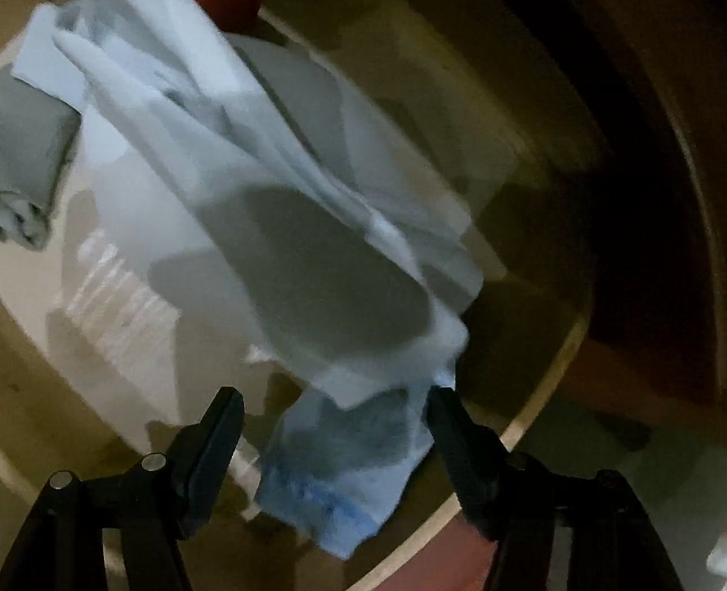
Prompt: Camera-to-pixel [547, 109] range? [millimetres]
Response: It's about 157 millimetres away.

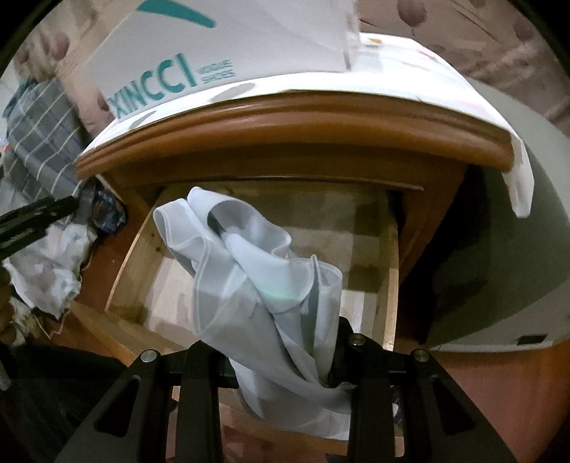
Prompt: Camera-to-pixel [430, 121] range? [millimetres]
Response: It's about 75 millimetres away.

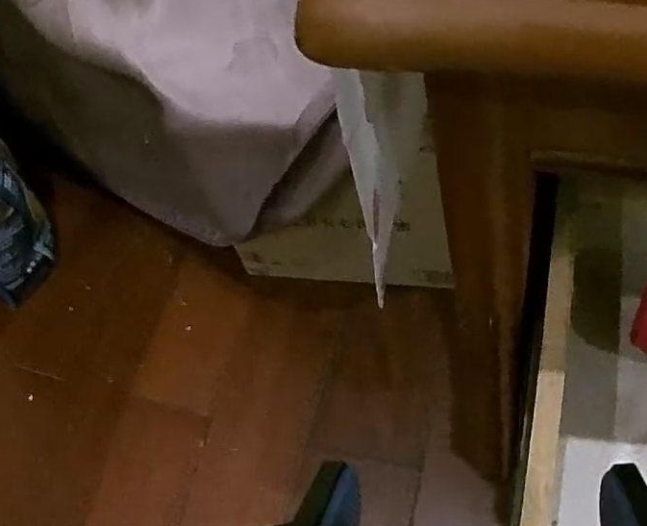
Prompt: Camera-to-pixel [261, 465] range? [millimetres]
Response: It's about 554 millimetres away.

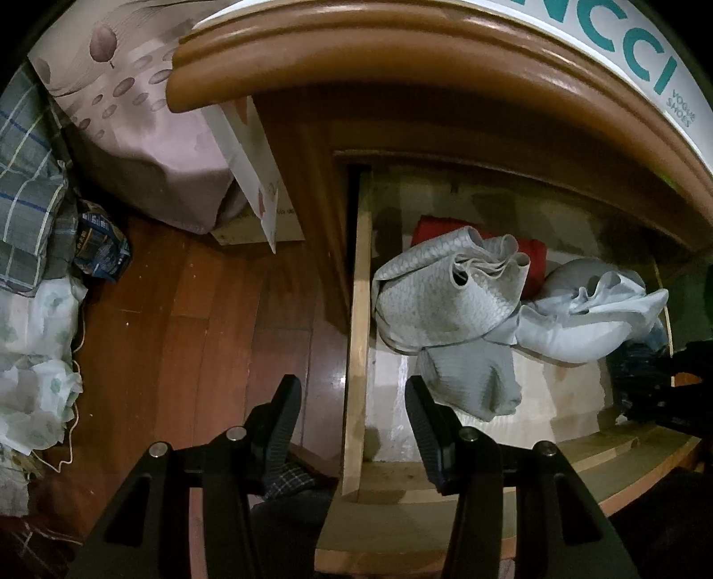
Prompt: Camera-to-pixel [342, 88] range? [millimetres]
Response: It's about 82 millimetres away.

